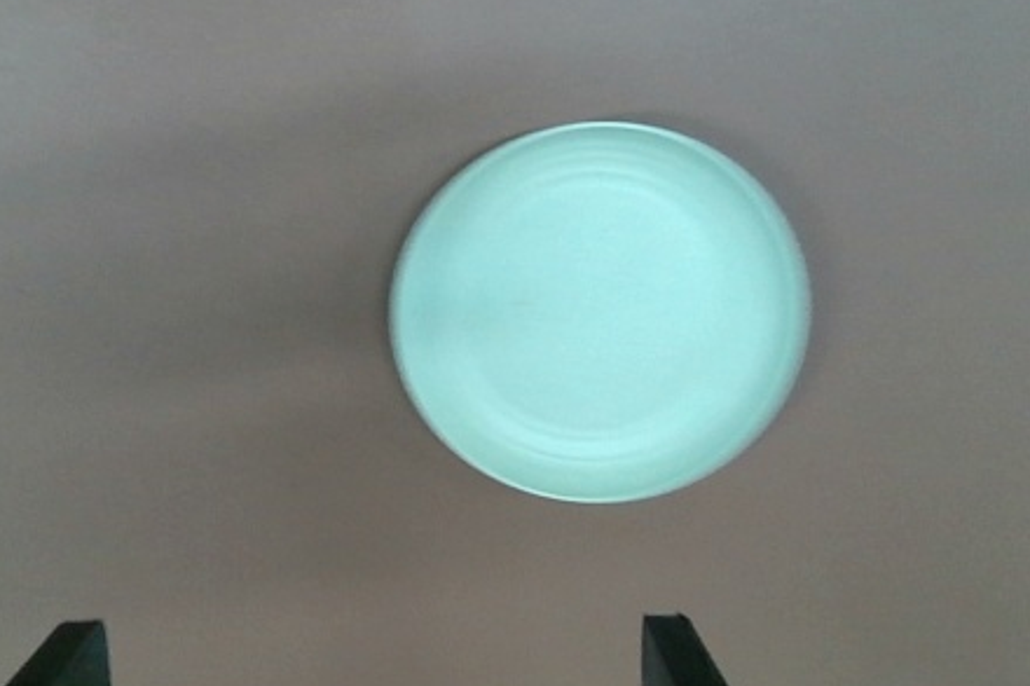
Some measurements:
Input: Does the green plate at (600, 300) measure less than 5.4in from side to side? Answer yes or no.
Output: no
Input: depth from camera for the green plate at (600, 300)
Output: 51.2cm
